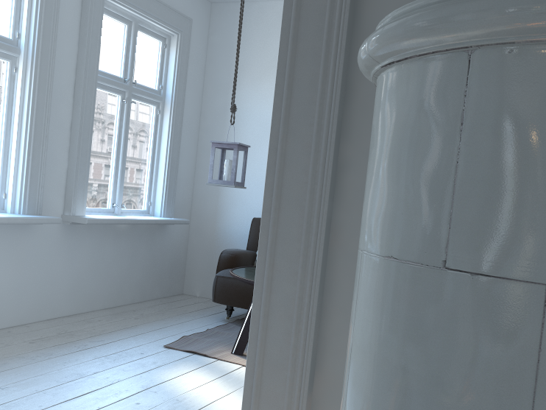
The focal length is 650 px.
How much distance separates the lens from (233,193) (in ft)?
20.1

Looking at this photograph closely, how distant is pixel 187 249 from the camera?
6.30m

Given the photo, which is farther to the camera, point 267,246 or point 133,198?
point 133,198

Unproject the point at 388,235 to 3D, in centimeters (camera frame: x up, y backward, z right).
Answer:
(-5, -105, 18)

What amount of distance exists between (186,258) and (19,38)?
9.25 ft

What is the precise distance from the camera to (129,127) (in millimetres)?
5318

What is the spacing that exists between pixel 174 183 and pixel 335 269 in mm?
4356

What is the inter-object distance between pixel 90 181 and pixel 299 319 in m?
3.69

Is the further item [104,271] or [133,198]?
[133,198]

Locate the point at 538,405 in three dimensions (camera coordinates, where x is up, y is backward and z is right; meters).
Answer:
(-0.26, -0.86, 0.34)

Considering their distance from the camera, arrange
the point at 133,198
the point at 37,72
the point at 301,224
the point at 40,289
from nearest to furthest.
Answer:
the point at 301,224, the point at 37,72, the point at 40,289, the point at 133,198

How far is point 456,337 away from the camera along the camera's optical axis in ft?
3.03

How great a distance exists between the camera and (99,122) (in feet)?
16.4

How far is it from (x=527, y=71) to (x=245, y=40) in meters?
5.45

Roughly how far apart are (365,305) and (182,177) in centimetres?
509

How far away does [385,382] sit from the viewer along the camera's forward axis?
102 centimetres

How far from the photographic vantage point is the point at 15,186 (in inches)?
162

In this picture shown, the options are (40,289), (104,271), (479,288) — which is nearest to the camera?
(479,288)

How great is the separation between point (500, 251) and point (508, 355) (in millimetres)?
139

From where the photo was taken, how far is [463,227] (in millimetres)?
928

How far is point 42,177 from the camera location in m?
4.25

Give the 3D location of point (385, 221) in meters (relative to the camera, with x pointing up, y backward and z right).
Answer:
(-0.03, -1.06, 0.18)

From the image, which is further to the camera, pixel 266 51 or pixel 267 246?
pixel 266 51
